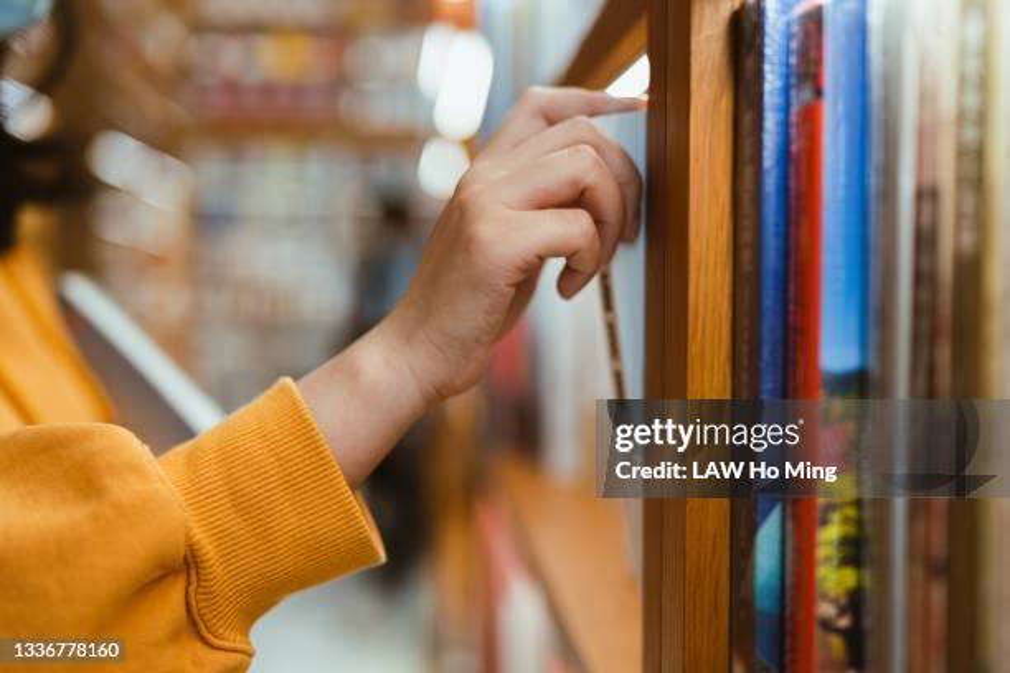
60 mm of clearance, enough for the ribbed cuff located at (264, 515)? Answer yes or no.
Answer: No.
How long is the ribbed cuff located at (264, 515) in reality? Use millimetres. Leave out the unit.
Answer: 130
